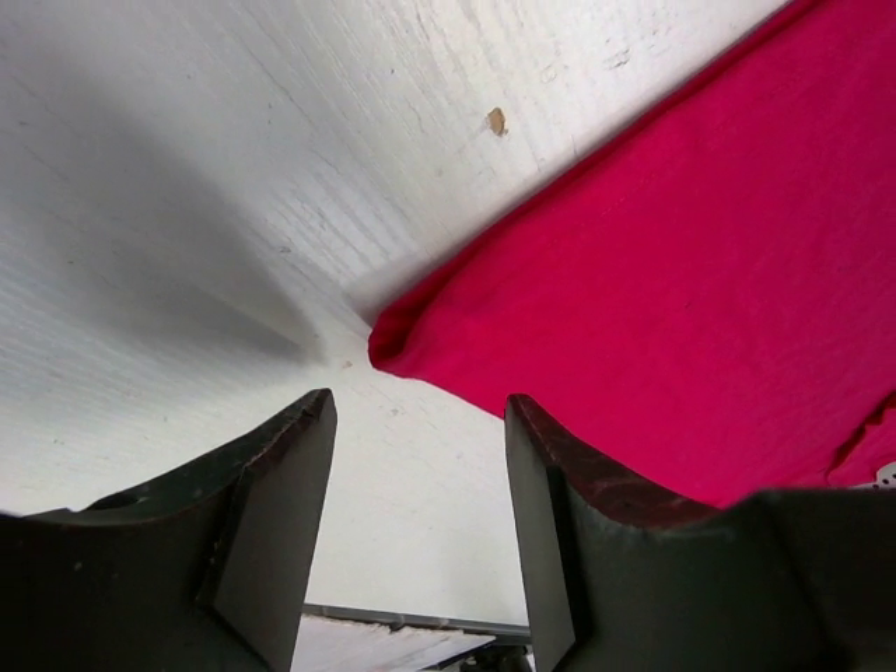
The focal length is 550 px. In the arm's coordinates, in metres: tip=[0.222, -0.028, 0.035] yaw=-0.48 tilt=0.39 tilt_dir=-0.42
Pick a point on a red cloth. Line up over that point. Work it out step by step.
Red cloth: pixel (689, 297)
Going straight down, the gripper lands at: (404, 373)
Error right in the picture ≈ 0.108 m
Error up in the picture ≈ -0.016 m (measured parallel to the ground, though from here the point appears above the landing spot)
Picture right, in the arm's axes = (cos(yaw), sin(yaw)) = (cos(-0.48), sin(-0.48)) = (0.887, -0.462)
Picture up, in the arm's axes = (-sin(yaw), cos(yaw)) = (0.462, 0.887)
Move = error right * picture right + error up * picture up = 0.108 * (0.887, -0.462) + (-0.016) * (0.462, 0.887) = (0.088, -0.064) m
New position = tip + move = (0.222, -0.028) + (0.088, -0.064) = (0.310, -0.092) m
Distance to move = sqrt(0.088^2 + (-0.064)^2) = 0.109 m
Lined up before the move (within 0.02 m)? 0.109 >= 0.02, so no
